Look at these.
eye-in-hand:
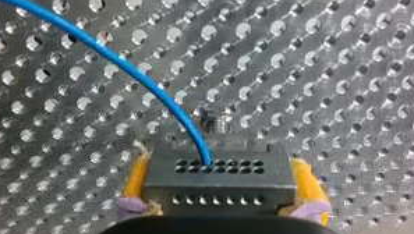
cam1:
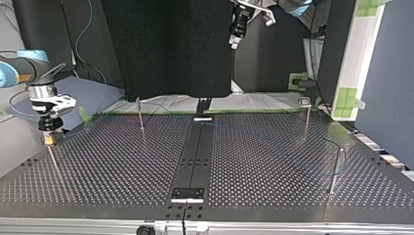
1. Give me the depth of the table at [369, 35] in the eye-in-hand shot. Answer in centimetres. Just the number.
23.6
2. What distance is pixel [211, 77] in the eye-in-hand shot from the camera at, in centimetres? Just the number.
24.8
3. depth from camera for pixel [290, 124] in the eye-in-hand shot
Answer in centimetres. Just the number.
26.3
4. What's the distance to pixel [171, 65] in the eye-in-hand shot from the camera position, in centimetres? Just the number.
24.6
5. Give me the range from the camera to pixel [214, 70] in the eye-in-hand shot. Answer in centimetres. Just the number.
24.6
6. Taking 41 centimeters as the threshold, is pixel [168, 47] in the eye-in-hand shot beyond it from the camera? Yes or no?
No
